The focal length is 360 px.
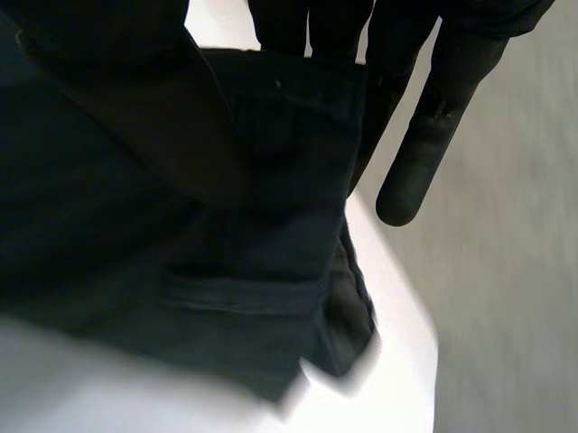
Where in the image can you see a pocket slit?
[243, 292]

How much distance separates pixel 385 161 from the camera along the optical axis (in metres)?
0.62

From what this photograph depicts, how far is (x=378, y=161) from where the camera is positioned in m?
0.63

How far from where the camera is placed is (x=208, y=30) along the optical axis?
49.9cm

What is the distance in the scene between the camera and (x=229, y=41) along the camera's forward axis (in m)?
0.53

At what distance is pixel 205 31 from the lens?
49.4 cm

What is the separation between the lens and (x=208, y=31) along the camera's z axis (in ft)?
1.63

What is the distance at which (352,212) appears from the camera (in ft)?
1.92

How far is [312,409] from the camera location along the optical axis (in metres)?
0.34
